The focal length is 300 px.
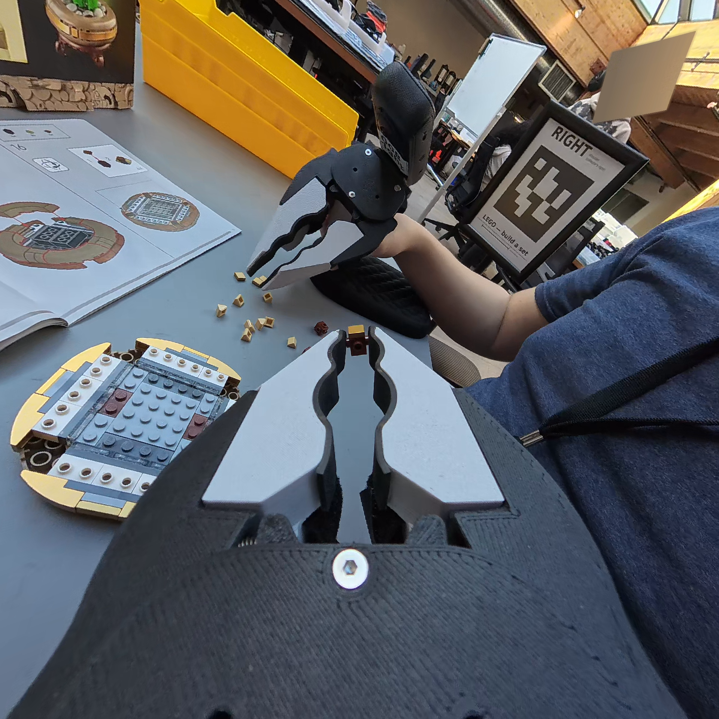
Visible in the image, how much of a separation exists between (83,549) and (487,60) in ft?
12.357

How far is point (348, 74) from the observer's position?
1349 mm

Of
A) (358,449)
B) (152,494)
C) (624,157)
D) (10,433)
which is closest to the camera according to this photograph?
(152,494)

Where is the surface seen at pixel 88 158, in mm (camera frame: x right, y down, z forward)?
(-244, -180, 271)

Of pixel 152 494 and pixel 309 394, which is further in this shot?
pixel 309 394

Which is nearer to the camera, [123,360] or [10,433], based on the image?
[10,433]

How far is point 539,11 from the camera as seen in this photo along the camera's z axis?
16.000 feet

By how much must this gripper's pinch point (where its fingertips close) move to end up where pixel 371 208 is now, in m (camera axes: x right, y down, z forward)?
(0.011, -0.120, 0.115)

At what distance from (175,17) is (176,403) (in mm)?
485

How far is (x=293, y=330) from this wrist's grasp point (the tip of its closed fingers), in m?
0.146

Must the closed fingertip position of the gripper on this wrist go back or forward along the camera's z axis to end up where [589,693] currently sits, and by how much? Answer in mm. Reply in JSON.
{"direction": "back", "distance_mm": 114}

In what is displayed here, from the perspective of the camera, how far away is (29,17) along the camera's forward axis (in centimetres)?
23.4

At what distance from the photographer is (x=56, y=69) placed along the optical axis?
268 millimetres

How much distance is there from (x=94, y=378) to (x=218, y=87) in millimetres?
453

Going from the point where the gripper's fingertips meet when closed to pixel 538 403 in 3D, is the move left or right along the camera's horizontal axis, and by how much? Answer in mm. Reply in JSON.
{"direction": "right", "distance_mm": 152}

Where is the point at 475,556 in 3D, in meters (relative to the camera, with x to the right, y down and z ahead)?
(0.020, 0.034, 0.052)

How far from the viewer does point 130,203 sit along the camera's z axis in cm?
26.6

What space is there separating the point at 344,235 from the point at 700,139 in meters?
8.036

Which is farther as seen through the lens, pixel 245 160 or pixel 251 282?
pixel 245 160

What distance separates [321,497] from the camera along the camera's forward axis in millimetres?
75

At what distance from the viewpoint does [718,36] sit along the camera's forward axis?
4.058 m

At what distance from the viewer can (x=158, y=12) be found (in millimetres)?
357

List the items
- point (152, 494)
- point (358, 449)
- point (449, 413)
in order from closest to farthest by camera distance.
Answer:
1. point (152, 494)
2. point (449, 413)
3. point (358, 449)

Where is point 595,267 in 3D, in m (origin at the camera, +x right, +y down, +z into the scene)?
(0.271, -0.105, 0.346)

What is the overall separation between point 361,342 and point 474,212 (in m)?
0.846

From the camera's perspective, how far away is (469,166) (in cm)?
341.4

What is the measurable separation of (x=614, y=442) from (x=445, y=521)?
20.6 centimetres
